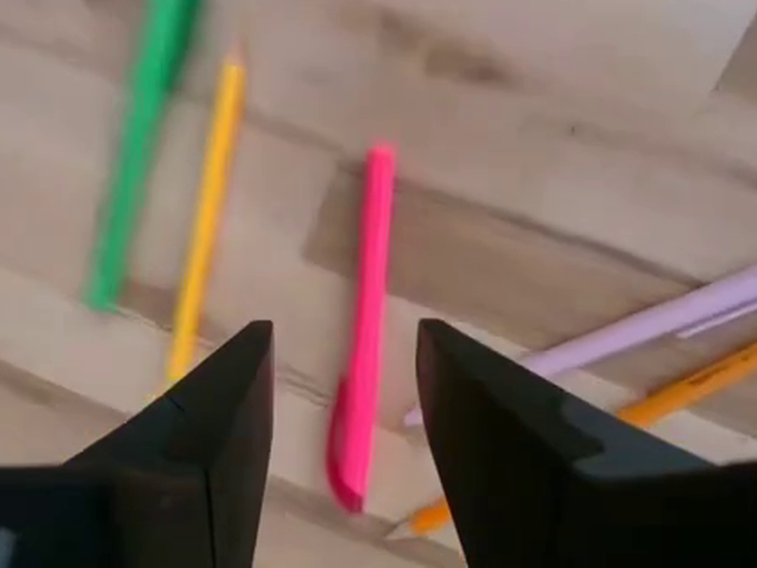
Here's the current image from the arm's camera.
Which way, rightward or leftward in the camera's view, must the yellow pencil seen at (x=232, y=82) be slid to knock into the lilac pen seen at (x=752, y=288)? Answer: Rightward
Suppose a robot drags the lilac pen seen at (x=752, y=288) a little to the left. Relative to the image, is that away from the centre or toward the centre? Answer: Toward the centre
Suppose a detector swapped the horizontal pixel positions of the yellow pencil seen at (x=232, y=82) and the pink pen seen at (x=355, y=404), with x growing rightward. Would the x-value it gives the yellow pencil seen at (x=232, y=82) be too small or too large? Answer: Too large
